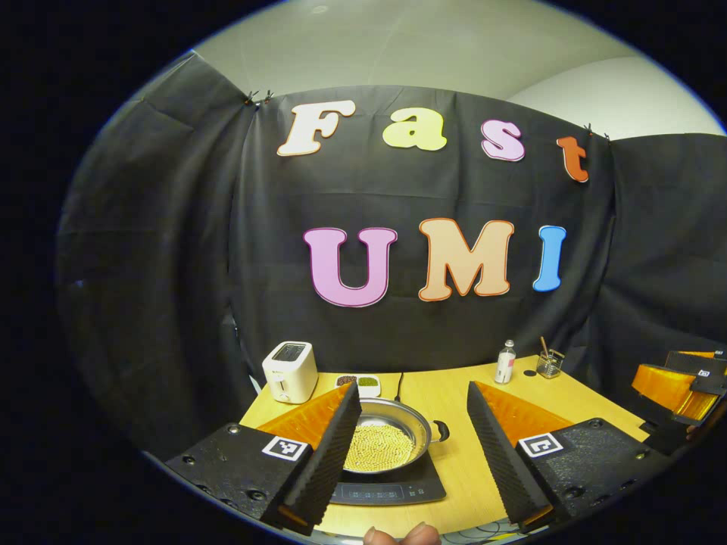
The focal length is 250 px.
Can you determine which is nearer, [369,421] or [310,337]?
[369,421]

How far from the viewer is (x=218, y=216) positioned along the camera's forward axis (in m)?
0.78

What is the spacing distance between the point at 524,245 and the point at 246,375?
1260 millimetres

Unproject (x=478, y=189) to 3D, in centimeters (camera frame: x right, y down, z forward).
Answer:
(38.6, -33.3, 72.2)

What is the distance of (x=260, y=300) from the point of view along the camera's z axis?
867 millimetres

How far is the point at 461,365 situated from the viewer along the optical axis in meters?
0.82

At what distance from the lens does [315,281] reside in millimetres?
827

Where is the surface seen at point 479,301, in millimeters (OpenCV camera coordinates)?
(403, 117, 769)

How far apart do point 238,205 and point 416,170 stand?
67.1 centimetres

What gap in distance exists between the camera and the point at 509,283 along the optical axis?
750 millimetres

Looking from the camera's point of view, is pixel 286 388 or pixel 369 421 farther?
pixel 286 388

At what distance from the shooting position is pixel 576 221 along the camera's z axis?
67.3cm

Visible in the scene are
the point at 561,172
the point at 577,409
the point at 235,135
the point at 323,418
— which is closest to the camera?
the point at 323,418

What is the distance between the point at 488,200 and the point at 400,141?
394 millimetres

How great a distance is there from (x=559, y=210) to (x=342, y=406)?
101.6 centimetres

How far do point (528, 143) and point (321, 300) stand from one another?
41.51 inches

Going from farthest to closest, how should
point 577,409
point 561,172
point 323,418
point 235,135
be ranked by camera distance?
point 235,135
point 561,172
point 577,409
point 323,418

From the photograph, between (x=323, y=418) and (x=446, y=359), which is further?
(x=446, y=359)

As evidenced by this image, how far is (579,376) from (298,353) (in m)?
1.31

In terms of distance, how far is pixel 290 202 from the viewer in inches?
31.51

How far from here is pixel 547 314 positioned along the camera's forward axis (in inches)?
29.32

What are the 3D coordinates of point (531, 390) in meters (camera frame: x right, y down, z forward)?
(0.530, 0.454, 0.564)

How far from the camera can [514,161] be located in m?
0.68
